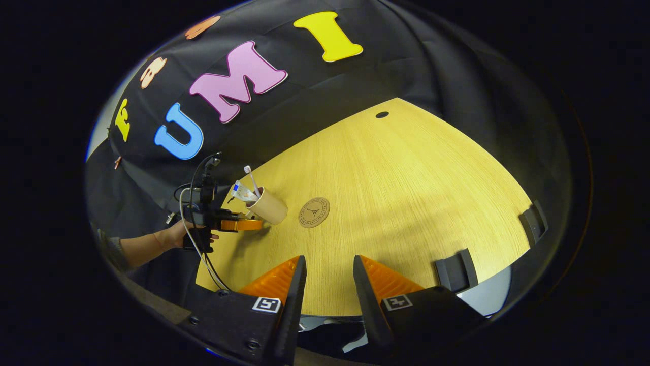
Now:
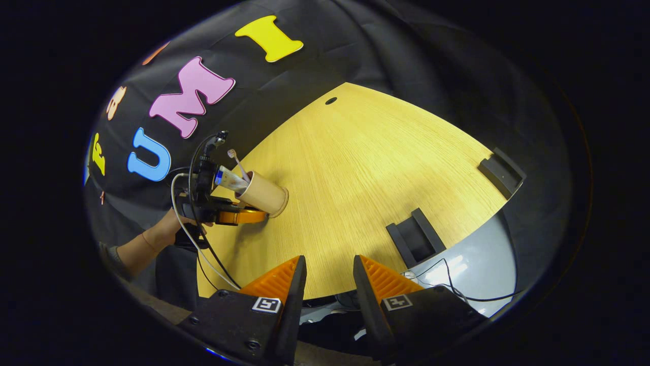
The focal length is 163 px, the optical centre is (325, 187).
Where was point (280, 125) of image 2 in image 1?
[323, 129]
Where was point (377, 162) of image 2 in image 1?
[432, 193]
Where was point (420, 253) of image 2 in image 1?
[456, 285]
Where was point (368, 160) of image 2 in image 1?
[423, 189]
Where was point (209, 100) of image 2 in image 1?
[256, 89]
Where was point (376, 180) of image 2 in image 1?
[429, 212]
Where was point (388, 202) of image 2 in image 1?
[438, 237]
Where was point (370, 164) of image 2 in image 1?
[426, 194]
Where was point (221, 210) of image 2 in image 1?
moved
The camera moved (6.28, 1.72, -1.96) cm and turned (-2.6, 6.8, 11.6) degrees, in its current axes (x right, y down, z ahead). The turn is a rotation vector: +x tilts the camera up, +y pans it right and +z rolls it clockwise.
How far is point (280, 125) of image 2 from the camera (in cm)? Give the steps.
Match in image 1: (323, 129)
Lens distortion: too large to triangulate
Depth by eye ≈ 70.2 cm
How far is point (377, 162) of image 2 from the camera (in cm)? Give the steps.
Match in image 1: (432, 193)
Lens distortion: too large to triangulate
Depth by eye ≈ 28.5 cm
